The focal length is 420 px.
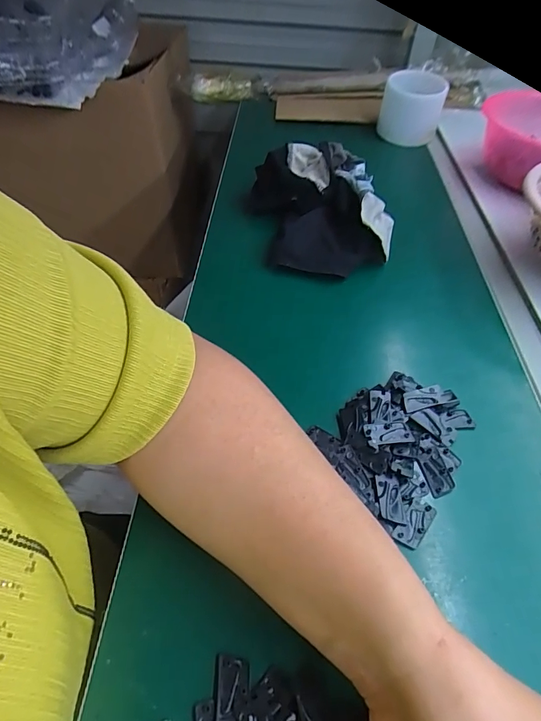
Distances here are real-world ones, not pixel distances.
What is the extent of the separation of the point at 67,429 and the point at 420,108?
0.613 metres

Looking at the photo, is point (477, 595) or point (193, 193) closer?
point (477, 595)

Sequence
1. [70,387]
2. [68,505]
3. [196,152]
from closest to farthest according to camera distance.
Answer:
[70,387] < [68,505] < [196,152]

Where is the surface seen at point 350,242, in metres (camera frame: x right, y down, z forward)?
(0.081, -0.118, 0.424)

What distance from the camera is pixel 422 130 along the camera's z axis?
0.613 m

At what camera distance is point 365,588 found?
0.588 ft

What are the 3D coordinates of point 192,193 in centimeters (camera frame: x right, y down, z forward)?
(-19.0, -40.9, 103.3)

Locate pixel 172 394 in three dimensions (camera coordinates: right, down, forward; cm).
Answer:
(-5.4, 1.9, 23.5)

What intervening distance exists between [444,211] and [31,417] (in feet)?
1.708

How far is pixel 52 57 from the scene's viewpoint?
1.875 ft

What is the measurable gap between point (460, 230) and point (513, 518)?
347mm

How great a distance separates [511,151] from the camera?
48.9 cm

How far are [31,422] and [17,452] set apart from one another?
17 mm

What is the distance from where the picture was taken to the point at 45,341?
0.178 m

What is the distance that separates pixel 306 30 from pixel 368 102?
0.778 ft

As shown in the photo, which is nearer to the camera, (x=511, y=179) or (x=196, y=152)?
(x=511, y=179)

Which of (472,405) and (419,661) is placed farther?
(472,405)

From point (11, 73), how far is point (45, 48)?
0.057 m

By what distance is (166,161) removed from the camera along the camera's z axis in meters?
0.761

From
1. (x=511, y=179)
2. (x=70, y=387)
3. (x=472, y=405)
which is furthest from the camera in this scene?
(x=511, y=179)

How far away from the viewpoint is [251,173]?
1.661 feet

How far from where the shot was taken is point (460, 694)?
15.6 centimetres

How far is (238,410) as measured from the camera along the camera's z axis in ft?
0.775
